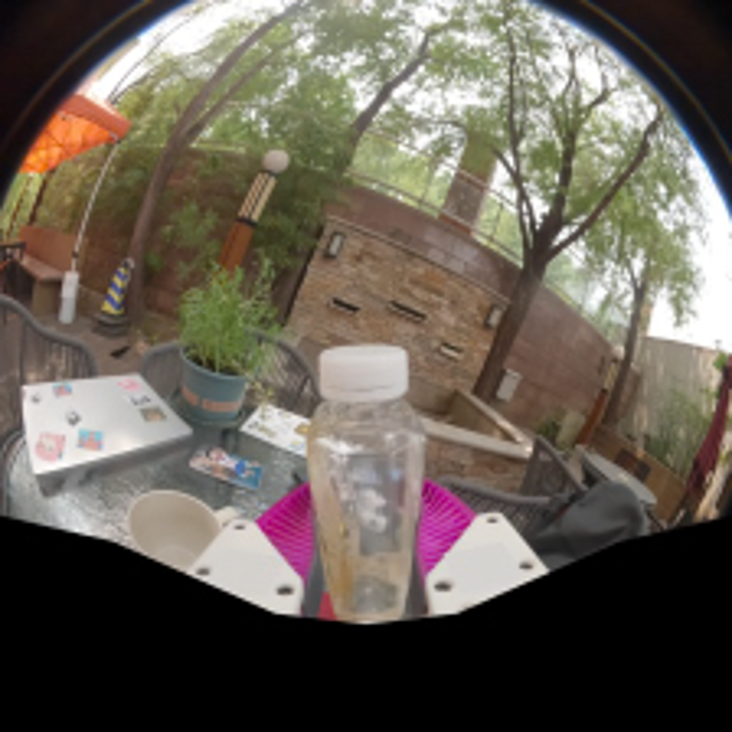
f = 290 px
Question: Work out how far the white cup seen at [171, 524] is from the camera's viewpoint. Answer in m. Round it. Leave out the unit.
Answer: 0.2

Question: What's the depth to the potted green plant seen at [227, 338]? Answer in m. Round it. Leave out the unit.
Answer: 0.4

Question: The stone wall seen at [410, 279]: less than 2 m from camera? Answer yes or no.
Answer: No

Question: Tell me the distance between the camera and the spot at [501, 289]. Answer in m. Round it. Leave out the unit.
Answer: 3.5

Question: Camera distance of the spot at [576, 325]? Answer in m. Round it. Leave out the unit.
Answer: 3.8

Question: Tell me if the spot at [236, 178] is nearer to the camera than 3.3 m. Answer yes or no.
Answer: Yes

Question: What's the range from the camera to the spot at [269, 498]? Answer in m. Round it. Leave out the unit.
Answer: 0.4

